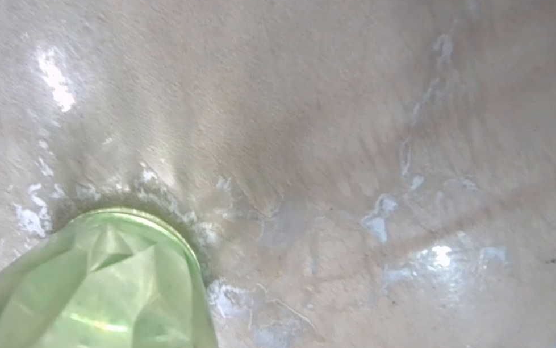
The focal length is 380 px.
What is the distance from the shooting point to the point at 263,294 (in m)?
0.148

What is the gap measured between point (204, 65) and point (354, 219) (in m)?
0.072

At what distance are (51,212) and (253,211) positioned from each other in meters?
0.072

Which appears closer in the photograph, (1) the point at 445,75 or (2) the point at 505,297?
(1) the point at 445,75

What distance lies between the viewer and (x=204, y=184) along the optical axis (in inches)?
5.17

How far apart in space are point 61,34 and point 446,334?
0.178 m

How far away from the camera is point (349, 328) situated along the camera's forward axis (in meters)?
0.158

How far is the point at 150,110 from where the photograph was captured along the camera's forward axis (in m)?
0.121

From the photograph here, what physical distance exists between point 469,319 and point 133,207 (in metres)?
0.141

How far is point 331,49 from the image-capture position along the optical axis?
12.4cm

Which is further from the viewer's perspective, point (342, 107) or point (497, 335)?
point (497, 335)

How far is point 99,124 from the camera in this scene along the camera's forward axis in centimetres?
12.0

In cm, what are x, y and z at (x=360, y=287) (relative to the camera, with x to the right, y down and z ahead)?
(3.1, 4.2, 15.3)

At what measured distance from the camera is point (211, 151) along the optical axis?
0.128 meters

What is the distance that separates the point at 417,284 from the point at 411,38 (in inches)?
3.35

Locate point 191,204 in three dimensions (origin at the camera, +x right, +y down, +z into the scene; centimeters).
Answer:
(-3.2, 1.0, 13.3)

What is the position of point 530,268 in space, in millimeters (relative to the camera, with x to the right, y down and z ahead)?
(96, 35, 159)

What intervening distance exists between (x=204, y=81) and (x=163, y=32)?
0.018m

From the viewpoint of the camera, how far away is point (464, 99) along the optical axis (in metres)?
0.135

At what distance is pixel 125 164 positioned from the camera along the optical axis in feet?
0.411

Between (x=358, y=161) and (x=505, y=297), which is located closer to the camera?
(x=358, y=161)
